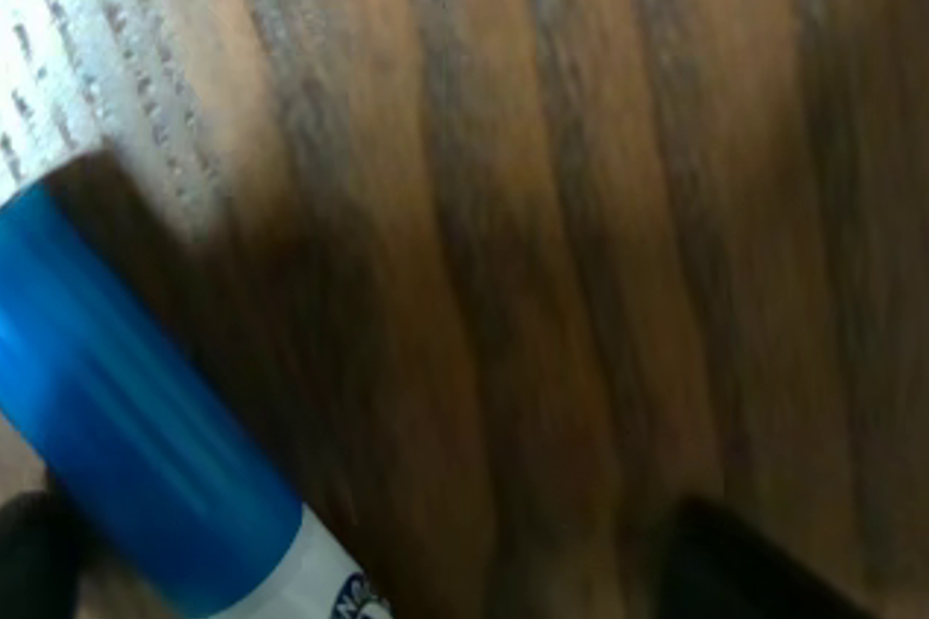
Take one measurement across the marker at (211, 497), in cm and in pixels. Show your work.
Real span ≈ 1.4 cm
Edge pixels: (134, 562), (262, 455)
Span in pixels = √((262 - 134)² + (562 - 455)²) = 167 px
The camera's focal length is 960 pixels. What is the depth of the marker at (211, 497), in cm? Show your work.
Depth = focal length × real span / span in pixels = 960 × 1.4 / 167 = 8.0 cm
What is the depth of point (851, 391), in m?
0.091
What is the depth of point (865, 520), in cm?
9.6
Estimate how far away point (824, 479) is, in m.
0.095
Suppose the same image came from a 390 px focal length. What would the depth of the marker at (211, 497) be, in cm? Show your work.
Depth = focal length × real span / span in pixels = 390 × 1.4 / 167 = 3.3 cm
